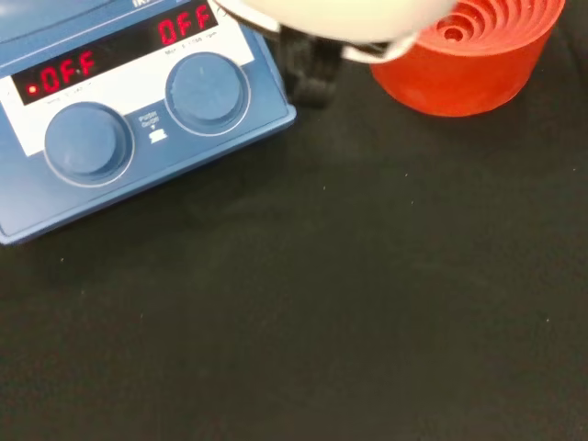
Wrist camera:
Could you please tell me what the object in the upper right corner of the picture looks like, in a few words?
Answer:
Red round object with concentric rings
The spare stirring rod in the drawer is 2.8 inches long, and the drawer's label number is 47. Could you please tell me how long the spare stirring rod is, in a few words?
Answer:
2.8 inches
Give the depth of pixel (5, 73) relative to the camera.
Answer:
27.6 centimeters or so.
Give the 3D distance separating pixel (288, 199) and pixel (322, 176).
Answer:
It's about 2.3 centimeters.
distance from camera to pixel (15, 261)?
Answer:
I'd estimate 29.5 centimeters.
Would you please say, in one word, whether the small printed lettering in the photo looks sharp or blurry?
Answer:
Blurry
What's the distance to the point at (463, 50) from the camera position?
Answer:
Looks like 26.8 centimeters.
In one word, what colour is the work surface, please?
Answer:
Black
